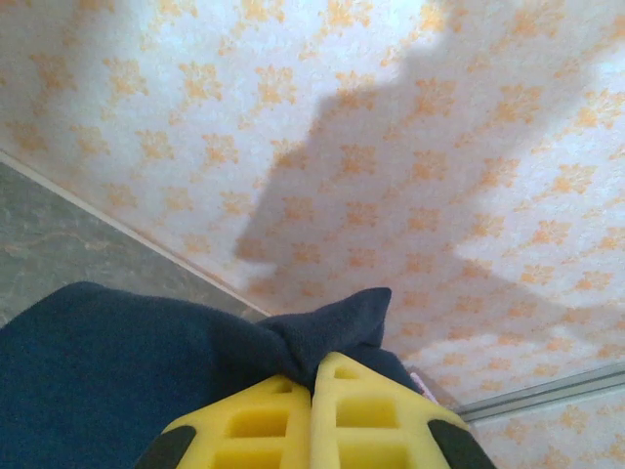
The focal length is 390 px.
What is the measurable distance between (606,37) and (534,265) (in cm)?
33.9

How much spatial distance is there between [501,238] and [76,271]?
624 millimetres

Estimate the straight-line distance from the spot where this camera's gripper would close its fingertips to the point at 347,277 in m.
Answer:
0.589

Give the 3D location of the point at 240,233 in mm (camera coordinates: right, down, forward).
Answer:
(-110, -4, 631)

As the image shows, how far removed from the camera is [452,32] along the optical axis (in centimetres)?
40.3

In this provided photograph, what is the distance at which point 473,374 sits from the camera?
854 mm

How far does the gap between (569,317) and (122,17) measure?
82.8 centimetres

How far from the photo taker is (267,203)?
0.586 m

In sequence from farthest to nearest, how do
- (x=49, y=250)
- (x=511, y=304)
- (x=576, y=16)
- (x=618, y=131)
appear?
(x=511, y=304) → (x=49, y=250) → (x=618, y=131) → (x=576, y=16)

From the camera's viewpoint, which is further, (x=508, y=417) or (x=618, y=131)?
(x=508, y=417)

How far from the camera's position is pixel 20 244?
1.655ft

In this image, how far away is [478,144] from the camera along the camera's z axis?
0.483 m

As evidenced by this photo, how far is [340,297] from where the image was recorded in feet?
2.353

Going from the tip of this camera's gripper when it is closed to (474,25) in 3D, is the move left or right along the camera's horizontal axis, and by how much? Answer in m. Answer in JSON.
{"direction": "right", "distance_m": 0.172}

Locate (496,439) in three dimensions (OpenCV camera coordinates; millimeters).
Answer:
(438, 472, 881)

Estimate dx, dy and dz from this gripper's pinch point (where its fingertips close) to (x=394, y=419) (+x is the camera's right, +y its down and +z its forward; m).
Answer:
(0.014, -0.002, -0.025)

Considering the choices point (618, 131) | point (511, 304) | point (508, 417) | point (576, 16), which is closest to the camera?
point (576, 16)

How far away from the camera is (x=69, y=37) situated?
0.450 metres

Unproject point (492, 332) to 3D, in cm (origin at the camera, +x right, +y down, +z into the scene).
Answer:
(35.9, 18.9, 74.2)

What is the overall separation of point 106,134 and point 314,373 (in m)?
0.557

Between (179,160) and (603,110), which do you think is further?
(179,160)

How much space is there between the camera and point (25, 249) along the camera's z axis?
0.505 metres

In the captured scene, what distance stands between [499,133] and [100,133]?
1.741 feet

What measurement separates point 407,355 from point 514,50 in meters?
0.622

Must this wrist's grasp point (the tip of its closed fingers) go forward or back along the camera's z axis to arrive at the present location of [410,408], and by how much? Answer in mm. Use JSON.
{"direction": "back", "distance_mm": 27}

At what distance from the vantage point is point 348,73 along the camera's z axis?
1.457 feet

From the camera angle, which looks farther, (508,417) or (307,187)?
(508,417)
